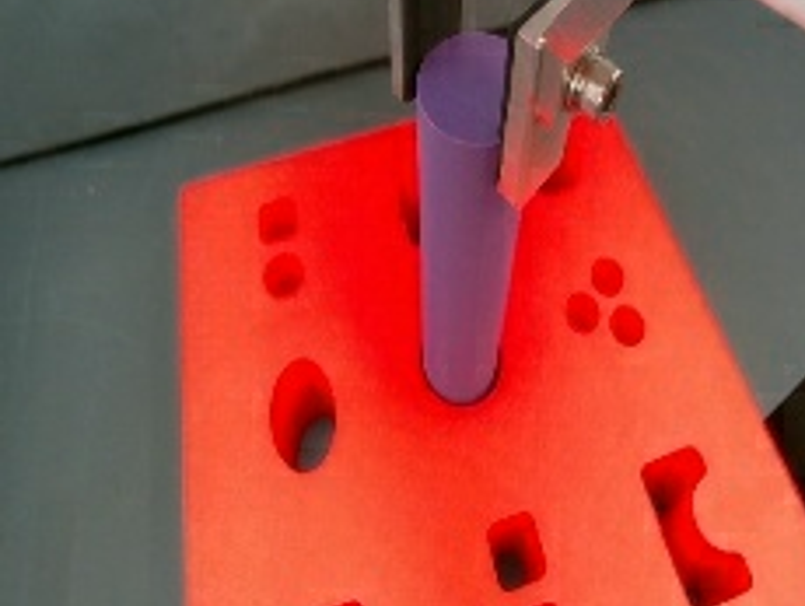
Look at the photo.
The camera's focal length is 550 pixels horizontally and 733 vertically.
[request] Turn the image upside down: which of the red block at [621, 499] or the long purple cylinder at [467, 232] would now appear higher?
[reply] The red block
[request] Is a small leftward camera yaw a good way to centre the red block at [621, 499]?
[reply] No
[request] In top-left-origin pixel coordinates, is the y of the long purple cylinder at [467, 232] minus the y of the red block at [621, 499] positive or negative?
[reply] Negative
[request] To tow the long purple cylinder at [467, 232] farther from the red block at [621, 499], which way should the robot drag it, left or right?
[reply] Left
